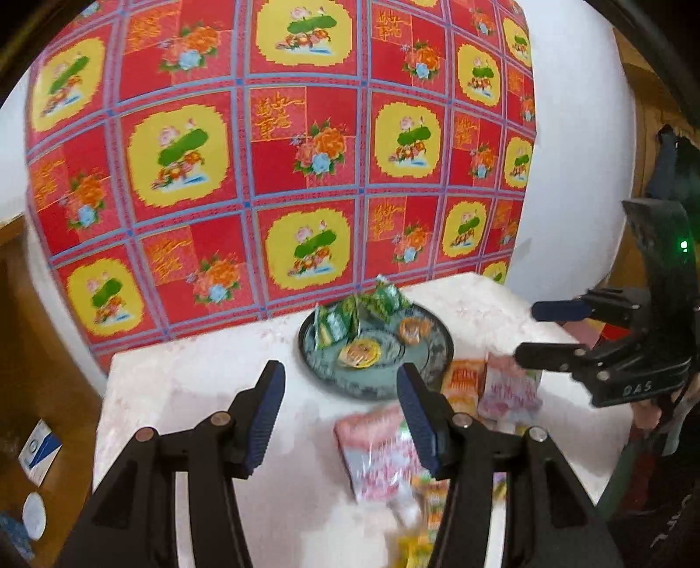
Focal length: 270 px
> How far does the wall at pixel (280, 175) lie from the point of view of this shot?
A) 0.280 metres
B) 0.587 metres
A
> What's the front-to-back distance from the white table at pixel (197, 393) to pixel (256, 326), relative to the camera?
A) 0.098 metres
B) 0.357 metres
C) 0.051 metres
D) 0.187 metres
A
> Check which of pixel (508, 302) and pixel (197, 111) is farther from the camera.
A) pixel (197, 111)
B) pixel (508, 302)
B
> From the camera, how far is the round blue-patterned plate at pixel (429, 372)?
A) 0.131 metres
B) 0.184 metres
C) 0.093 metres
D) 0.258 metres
D
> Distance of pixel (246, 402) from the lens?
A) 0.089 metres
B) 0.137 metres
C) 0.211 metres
A
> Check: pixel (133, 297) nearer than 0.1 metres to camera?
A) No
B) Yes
A
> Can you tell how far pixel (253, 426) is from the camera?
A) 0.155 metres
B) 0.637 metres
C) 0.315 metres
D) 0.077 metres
D
